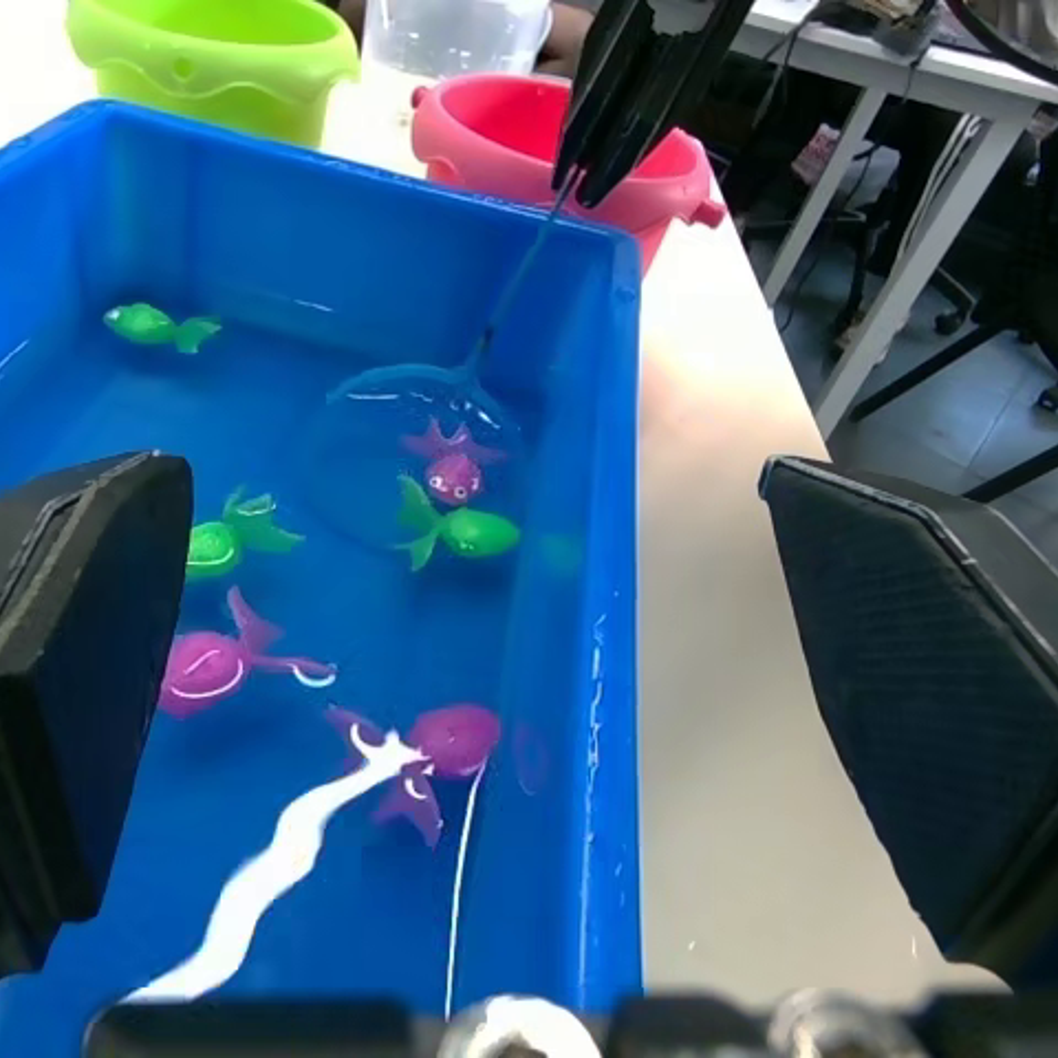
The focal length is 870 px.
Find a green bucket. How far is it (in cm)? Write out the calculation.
Location: (252, 67)
Edge pixels: (95, 72), (355, 72)
Size in the image = 355 − 95 = 260 px
True size ≈ 10.0 cm
Distance from the camera = focal length × true size / size in the image = 870 × 10.0 / 260 = 33.5 cm
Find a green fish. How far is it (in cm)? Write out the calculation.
Location: (146, 325)
Edge pixels: (104, 314), (207, 338)
Size in the image = √((207 − 104)² + (338 − 314)²) = 106 px
True size ≈ 3.7 cm
Distance from the camera = focal length × true size / size in the image = 870 × 3.7 / 106 = 30.4 cm
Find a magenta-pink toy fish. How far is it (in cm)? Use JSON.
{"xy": [208, 662], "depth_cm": 19.9}
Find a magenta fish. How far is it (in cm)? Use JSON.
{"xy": [455, 474], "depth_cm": 26.7}
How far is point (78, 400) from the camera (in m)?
0.28
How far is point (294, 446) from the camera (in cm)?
27.4
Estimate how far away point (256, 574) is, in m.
0.23
